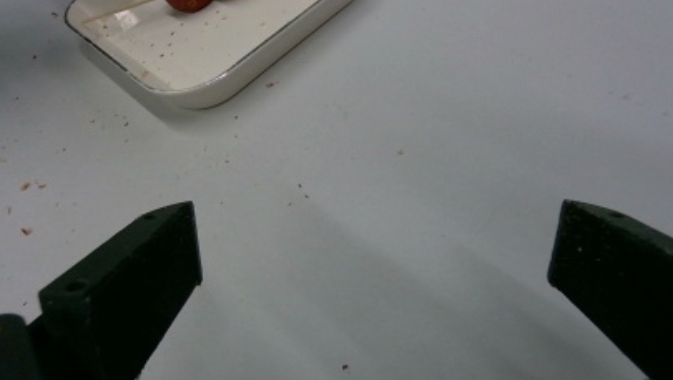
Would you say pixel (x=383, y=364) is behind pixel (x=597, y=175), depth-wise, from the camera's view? No.
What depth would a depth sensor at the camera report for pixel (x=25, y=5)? Roughly 27.5 centimeters.
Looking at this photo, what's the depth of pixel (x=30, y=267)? I'd estimate 15.0 centimeters.
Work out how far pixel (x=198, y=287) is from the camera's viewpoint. 13.6 centimeters, roughly.
